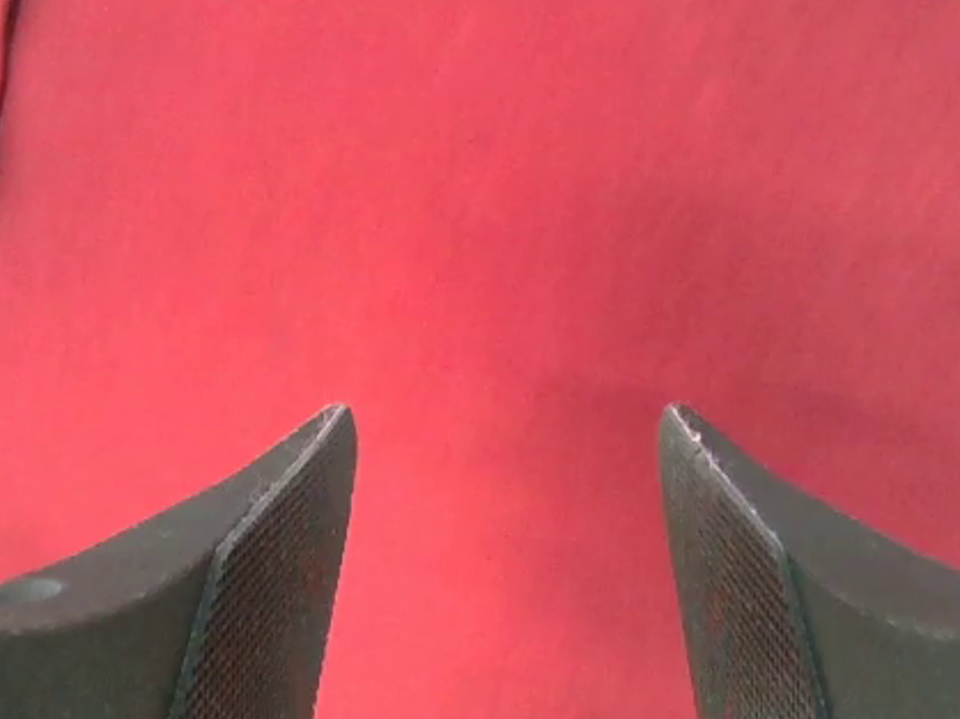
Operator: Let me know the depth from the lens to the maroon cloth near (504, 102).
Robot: 26.7 centimetres
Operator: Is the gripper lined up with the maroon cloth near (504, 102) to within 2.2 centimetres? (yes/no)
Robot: No
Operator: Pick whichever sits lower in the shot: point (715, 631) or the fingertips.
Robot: Point (715, 631)
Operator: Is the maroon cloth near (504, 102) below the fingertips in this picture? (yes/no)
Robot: No
